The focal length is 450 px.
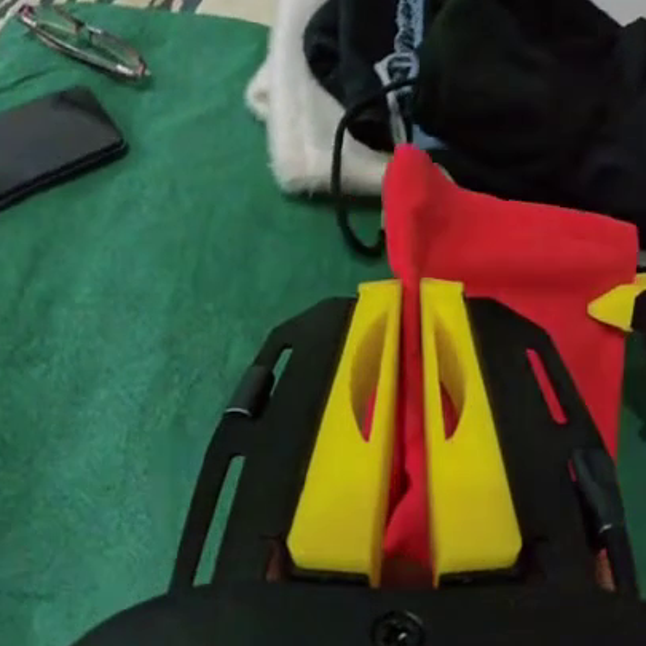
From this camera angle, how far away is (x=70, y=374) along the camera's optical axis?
23.3 cm

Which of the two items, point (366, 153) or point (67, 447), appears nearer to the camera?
point (67, 447)

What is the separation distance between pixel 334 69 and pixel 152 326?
0.229m

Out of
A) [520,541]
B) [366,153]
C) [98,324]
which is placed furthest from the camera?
[366,153]

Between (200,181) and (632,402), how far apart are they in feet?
1.292

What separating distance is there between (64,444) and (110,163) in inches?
7.61

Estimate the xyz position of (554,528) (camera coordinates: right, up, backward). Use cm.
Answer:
(3.6, -3.4, -6.2)

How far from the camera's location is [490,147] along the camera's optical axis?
266mm

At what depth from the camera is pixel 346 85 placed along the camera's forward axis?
302mm

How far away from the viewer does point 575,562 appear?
57mm

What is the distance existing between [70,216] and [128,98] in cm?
12.2

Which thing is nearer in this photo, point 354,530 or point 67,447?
point 354,530

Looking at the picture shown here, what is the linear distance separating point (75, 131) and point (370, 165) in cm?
22.3

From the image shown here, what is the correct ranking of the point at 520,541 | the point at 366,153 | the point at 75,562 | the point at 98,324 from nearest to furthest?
1. the point at 520,541
2. the point at 75,562
3. the point at 98,324
4. the point at 366,153

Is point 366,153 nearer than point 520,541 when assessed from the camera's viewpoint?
No

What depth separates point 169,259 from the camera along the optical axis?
0.278 meters

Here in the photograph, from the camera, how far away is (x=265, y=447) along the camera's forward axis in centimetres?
8.2

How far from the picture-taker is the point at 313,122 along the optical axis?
30.9 centimetres

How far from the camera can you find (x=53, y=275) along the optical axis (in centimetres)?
25.3

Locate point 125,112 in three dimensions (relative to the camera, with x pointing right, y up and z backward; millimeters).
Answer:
(-163, 161, -319)

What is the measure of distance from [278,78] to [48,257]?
206mm

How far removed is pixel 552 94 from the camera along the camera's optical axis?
265 mm

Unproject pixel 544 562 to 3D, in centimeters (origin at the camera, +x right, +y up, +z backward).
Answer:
(3.2, -3.8, -5.8)
